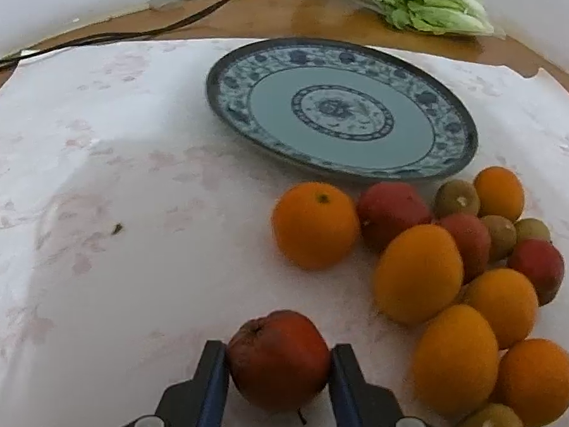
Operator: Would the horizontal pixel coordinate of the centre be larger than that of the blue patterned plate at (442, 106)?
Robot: no
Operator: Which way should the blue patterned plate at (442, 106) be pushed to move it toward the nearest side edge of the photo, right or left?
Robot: right
